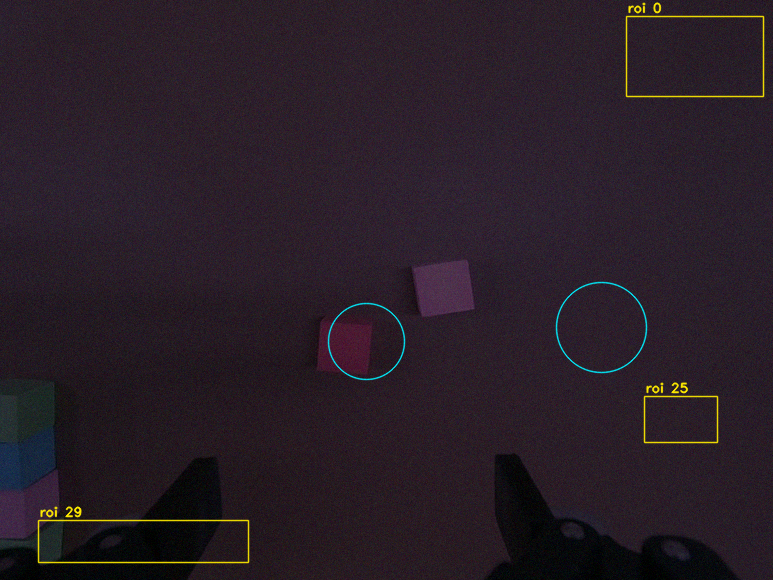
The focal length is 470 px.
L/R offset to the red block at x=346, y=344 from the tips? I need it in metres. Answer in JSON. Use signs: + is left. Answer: {"left_m": 0.035}
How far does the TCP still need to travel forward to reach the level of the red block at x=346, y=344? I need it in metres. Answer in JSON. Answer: {"answer_m": 0.384}
